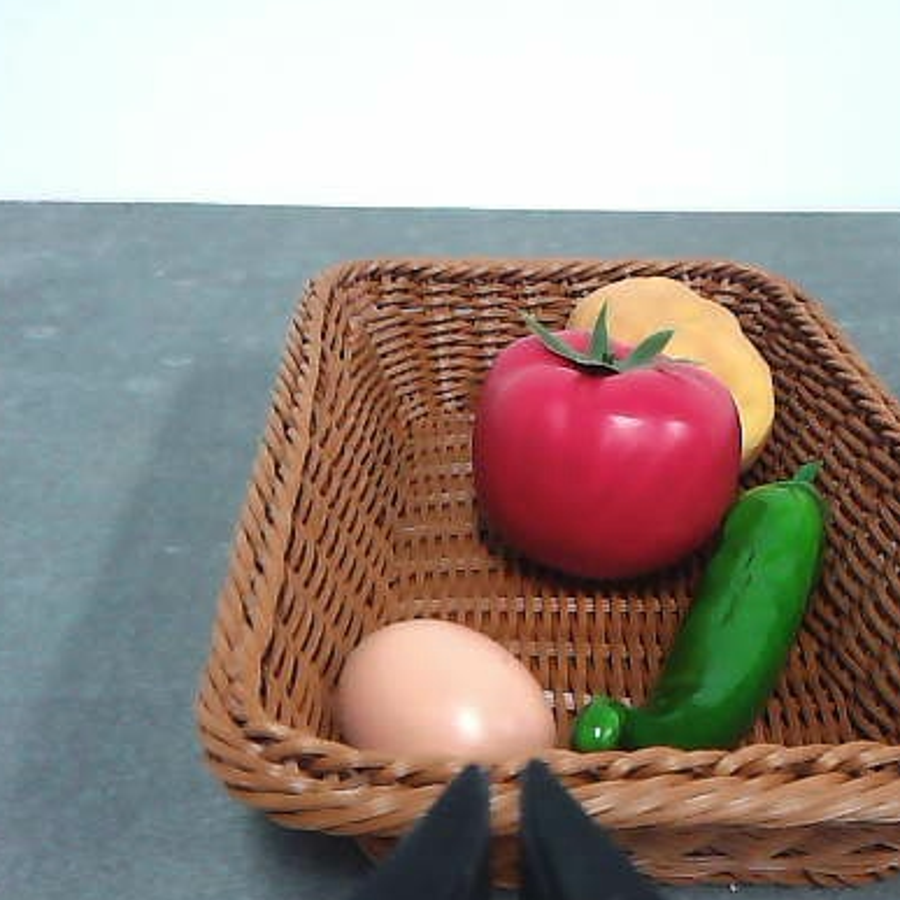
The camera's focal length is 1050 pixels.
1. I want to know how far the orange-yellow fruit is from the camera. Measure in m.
0.360 m
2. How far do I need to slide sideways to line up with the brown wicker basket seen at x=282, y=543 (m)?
0.057 m to the left
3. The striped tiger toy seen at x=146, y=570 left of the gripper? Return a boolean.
I'd need a view that shows the striped tiger toy, and this one doesn't.
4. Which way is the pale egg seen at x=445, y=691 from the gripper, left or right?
Left
